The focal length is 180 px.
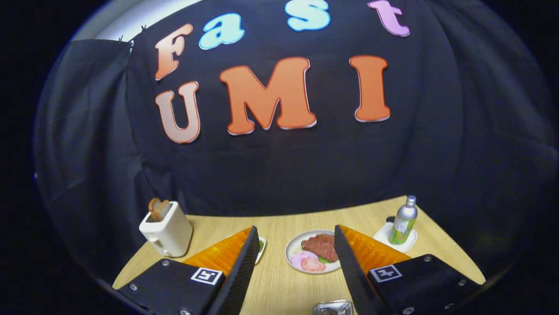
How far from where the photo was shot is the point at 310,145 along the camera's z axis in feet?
2.298

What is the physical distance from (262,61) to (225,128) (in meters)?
0.344

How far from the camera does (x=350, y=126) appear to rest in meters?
0.646

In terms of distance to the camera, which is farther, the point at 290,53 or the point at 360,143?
the point at 360,143

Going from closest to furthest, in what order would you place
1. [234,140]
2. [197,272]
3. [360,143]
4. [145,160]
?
[197,272]
[360,143]
[234,140]
[145,160]

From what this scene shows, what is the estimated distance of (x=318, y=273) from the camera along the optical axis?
1.290 ft

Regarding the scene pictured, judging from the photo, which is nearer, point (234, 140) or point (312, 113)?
point (312, 113)

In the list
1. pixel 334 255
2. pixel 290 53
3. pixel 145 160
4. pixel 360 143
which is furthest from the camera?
pixel 145 160

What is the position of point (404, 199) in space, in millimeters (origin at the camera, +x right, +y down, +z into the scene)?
(557, 221, 659)

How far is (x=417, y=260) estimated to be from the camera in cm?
5.8

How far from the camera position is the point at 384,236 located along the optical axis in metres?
0.476

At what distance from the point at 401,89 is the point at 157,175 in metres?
1.326

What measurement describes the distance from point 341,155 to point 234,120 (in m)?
0.463

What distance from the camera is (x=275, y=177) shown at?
77.7cm

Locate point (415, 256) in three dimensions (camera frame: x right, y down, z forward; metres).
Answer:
(0.395, 0.351, 0.348)

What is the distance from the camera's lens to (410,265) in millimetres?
56

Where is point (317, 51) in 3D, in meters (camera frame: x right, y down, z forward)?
(0.132, -0.452, 0.561)

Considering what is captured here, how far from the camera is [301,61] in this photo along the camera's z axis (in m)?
0.586

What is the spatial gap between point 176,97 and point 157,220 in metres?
0.618

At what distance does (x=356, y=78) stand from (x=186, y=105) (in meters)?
0.735

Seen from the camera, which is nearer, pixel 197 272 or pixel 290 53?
pixel 197 272

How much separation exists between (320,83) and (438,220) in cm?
97.6

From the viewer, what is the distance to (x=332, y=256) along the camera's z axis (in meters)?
0.439
